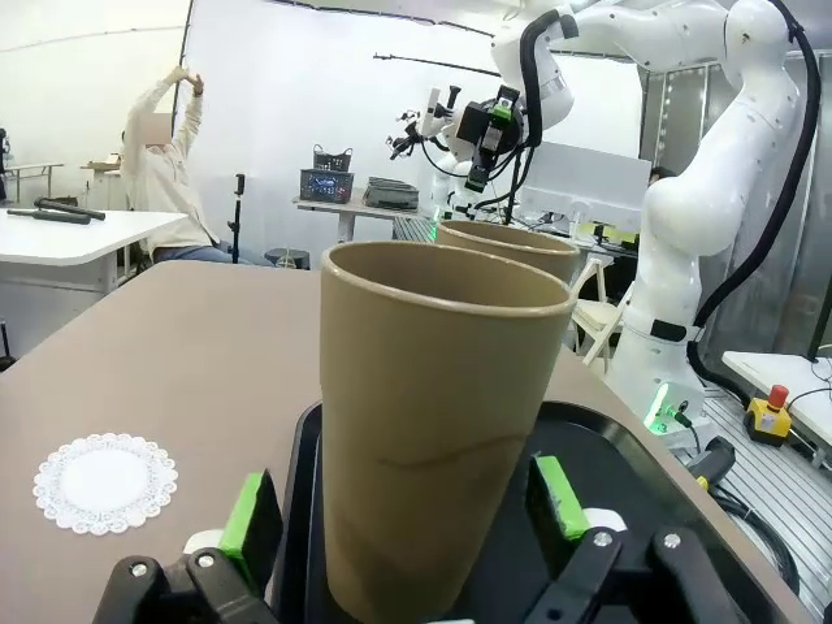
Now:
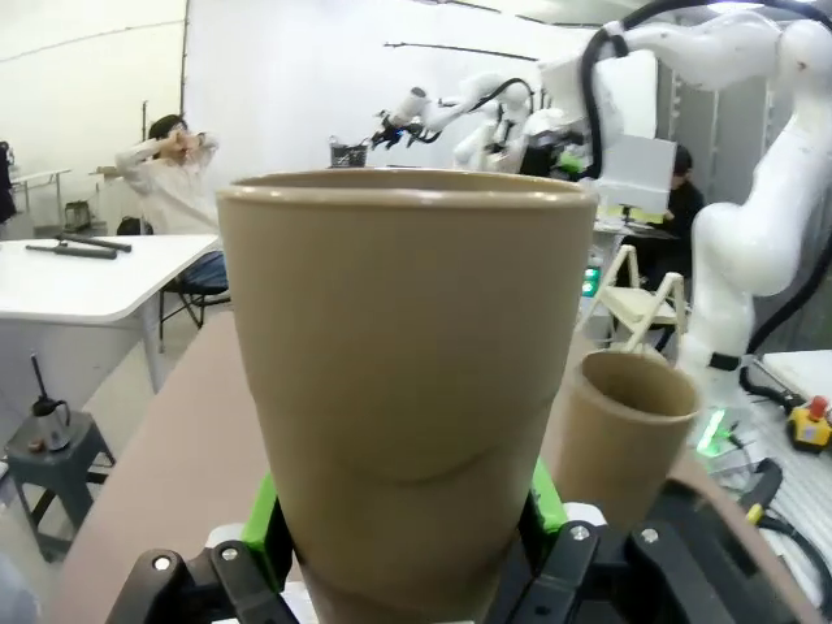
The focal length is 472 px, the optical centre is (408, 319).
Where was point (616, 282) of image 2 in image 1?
[584, 295]
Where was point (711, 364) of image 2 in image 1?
[653, 333]
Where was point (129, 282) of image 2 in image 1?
[95, 240]
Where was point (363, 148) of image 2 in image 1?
[346, 157]
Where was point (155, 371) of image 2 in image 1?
hidden
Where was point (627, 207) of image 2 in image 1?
[600, 225]
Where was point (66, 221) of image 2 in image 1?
hidden
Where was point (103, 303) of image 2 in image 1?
[66, 252]
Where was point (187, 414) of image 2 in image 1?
[112, 321]
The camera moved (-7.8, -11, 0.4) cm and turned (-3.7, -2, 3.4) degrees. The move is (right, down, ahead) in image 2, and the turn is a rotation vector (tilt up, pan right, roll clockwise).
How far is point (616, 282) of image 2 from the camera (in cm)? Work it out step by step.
Same point in image 1: (584, 295)
Lens distortion: too large to triangulate
Depth by eye ≈ 186.6 cm
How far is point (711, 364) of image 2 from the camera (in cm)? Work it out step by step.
Same point in image 1: (653, 333)
Lens distortion: too large to triangulate
Depth by eye ≈ 61.3 cm
